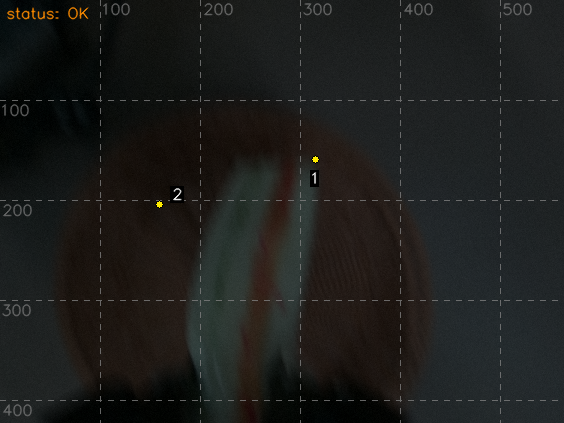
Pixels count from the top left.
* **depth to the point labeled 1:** 263 millimetres
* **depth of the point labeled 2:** 292 millimetres
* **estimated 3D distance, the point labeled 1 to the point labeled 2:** 138 millimetres
